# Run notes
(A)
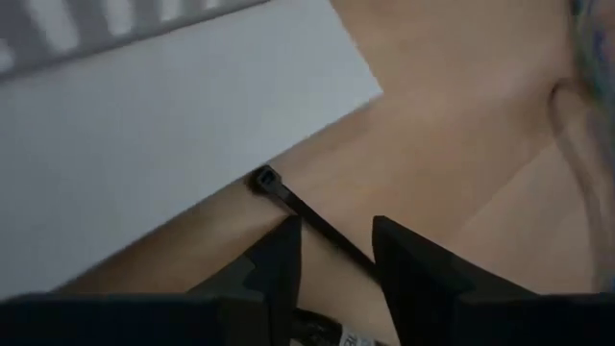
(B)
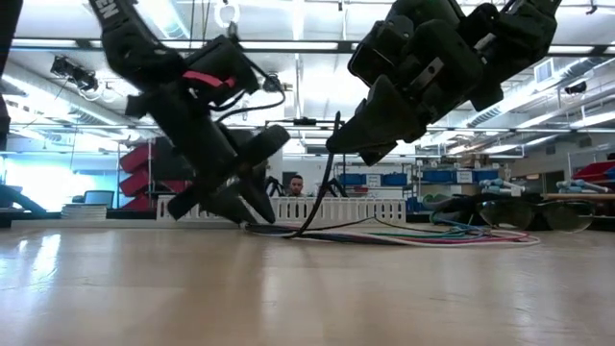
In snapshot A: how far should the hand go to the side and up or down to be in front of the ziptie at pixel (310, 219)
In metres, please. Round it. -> 0.01 meters left and 0.00 meters up
